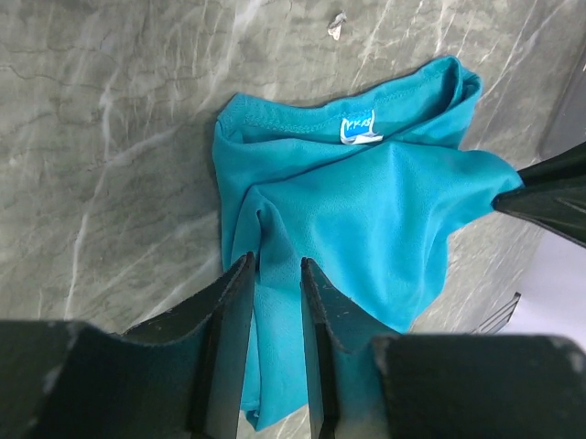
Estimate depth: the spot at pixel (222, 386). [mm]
~86 mm

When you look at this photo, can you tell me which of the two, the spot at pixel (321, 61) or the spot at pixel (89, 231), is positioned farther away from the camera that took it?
The spot at pixel (321, 61)

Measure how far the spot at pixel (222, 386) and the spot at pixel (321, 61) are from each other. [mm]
~153 mm

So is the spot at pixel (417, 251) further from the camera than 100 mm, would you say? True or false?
True

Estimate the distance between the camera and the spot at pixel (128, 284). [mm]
~163 mm

